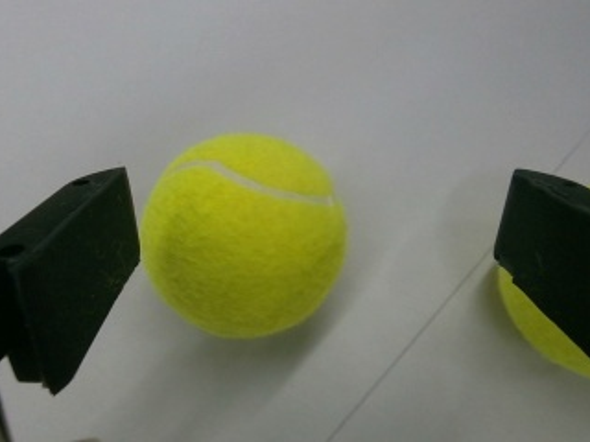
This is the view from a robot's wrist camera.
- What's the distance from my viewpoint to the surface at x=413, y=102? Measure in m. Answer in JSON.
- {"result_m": 0.209}
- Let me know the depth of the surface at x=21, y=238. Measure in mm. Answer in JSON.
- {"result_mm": 65}
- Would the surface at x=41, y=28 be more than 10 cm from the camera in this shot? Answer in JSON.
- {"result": true}
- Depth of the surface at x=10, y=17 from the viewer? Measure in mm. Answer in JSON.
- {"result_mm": 213}
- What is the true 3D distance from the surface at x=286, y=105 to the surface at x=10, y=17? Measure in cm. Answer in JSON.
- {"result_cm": 15.9}
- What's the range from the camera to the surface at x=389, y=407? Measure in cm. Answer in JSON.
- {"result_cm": 14.6}
